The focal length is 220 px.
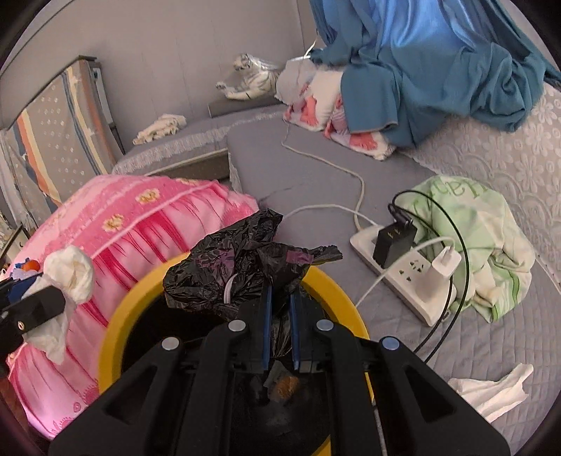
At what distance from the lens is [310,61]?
4.316 feet

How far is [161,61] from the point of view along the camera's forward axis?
4.812 ft

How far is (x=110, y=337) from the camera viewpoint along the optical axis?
6.31 inches

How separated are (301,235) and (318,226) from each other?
0.132 feet

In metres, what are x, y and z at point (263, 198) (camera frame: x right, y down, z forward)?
(-0.043, -0.074, 0.538)

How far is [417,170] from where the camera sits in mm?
591

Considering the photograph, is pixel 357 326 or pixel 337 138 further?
pixel 337 138

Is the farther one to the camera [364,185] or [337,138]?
[337,138]

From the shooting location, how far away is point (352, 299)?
0.282 m

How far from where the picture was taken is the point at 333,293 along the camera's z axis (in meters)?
0.181

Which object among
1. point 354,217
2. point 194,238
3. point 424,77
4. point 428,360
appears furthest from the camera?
point 424,77

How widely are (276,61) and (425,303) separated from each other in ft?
8.295

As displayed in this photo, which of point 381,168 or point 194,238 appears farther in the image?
point 381,168

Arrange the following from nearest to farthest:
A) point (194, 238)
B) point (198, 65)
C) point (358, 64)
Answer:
point (194, 238) → point (358, 64) → point (198, 65)

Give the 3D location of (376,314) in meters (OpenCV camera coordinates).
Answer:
(0.130, 0.118, 0.257)

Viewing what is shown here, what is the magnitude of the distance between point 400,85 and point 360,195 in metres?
0.464

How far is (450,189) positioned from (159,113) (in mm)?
2494

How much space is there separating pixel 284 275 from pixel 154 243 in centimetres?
24.2

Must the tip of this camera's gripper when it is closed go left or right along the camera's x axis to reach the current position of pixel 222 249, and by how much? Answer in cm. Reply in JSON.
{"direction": "left", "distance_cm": 4.5}

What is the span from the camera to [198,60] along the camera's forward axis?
5.289ft

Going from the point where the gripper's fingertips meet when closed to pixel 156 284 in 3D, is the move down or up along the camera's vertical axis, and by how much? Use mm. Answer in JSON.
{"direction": "down", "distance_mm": 30}

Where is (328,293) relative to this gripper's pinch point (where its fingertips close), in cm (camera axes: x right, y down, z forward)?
(4.2, 2.2, 5.4)

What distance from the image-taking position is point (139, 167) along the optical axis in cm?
124.4

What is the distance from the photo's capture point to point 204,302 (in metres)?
0.136

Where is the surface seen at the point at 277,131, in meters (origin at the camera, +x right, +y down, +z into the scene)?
(-0.015, -0.488, 1.015)

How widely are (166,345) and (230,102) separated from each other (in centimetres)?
219.6

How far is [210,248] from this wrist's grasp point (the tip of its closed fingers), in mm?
67
